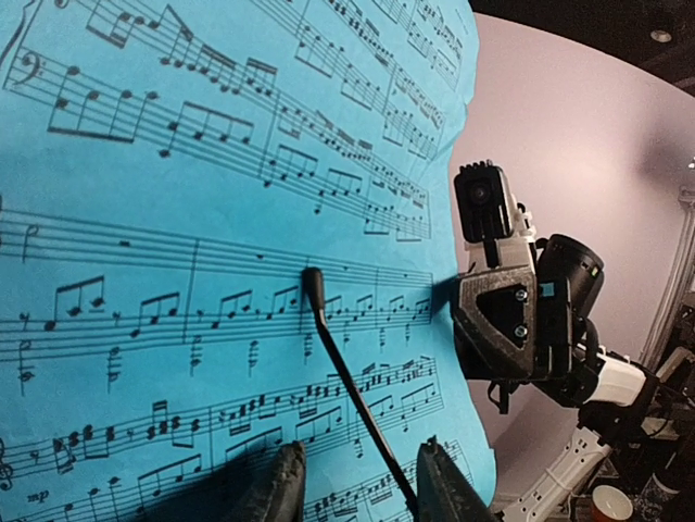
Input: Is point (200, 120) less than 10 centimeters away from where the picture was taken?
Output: yes
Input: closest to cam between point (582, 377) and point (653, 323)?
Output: Point (582, 377), it seems.
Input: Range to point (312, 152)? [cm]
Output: The depth is 11 centimeters.
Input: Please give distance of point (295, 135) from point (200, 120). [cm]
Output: Looks like 3 centimeters.
